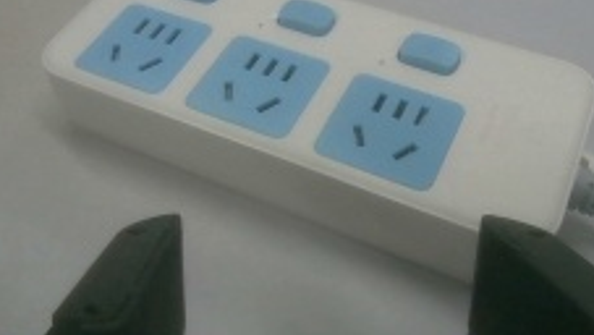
Estimate the camera's range to the blue button located at 304,17. Tell me briefly.
Maybe 0.185m.
Estimate the camera's range to the power strip. Tell me briefly.
Maybe 0.161m.
How far is the power strip located at 396,126 to the blue button located at 304,17? Tell me briefly.
0.052m
Give me a length estimate for the power strip. Answer in a sentence.
It comes to about 0.164m.
